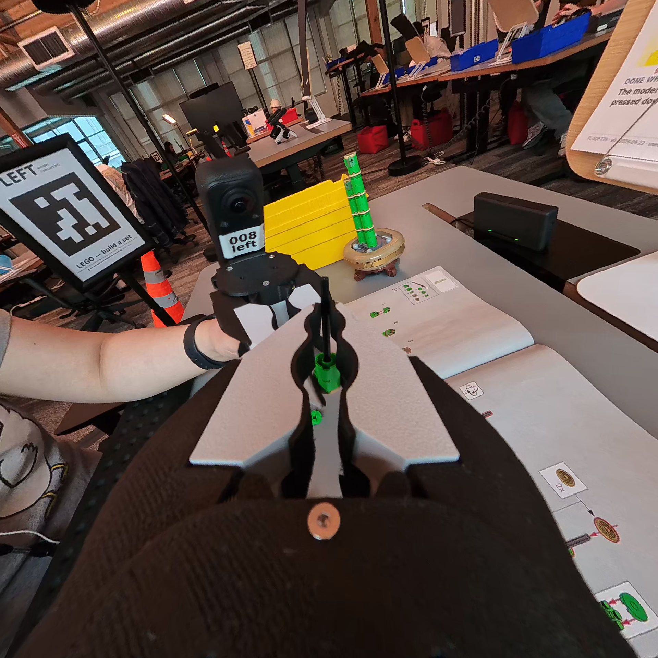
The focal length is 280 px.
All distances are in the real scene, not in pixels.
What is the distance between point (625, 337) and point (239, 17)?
7.592 m

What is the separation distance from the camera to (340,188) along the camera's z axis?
65.1 centimetres

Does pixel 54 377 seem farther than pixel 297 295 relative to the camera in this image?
Yes

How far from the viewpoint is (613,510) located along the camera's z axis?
184 mm

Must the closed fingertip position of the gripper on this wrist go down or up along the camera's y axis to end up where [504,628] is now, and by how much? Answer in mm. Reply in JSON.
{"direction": "down", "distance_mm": 55}

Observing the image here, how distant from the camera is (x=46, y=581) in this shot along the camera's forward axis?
24.8 cm

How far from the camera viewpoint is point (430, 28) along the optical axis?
10.012ft

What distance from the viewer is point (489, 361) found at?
29.3 centimetres

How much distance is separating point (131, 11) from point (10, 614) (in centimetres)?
704.0

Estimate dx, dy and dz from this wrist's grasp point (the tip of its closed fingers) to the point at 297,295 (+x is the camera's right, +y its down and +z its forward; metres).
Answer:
(-0.024, -0.014, 0.072)

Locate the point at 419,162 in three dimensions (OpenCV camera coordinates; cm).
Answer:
(97.1, -178.5, 295.6)

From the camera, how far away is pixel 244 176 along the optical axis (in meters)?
0.190

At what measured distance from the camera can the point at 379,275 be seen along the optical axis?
475mm

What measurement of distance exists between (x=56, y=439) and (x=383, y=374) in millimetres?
538

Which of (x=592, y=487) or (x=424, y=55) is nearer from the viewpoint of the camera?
(x=592, y=487)

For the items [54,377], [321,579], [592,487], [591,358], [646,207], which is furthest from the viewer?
[646,207]

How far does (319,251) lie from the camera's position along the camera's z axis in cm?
53.2

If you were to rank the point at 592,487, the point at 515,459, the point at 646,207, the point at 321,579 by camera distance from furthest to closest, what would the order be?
1. the point at 646,207
2. the point at 592,487
3. the point at 515,459
4. the point at 321,579

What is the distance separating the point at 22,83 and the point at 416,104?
20.248 ft

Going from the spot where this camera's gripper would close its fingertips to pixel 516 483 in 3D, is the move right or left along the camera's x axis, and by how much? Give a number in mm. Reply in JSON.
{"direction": "right", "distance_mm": 42}

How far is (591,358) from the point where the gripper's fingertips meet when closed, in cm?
27.4

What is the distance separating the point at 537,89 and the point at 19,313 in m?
4.236

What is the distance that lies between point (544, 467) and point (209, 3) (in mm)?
7338

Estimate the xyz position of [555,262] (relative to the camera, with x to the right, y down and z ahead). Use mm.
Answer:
(300, -88, 365)

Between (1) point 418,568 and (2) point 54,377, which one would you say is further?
(2) point 54,377

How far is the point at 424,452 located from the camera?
0.066 metres

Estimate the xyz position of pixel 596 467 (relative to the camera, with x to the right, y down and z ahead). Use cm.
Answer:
(19.6, 10.1, 20.2)
